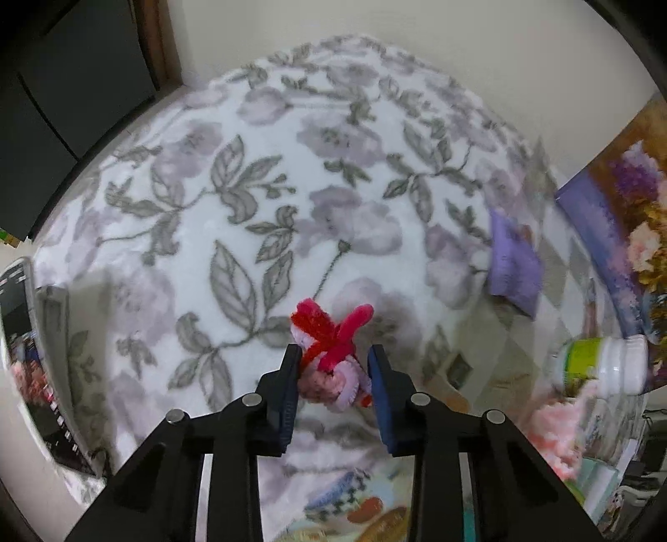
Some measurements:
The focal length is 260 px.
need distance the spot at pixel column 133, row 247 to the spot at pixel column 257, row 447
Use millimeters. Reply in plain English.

The spot at pixel column 257, row 447 lies at a distance from the spot at pixel column 133, row 247 of about 163mm.

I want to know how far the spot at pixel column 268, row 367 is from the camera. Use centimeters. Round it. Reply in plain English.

The camera sees the spot at pixel column 268, row 367 at a depth of 14cm.

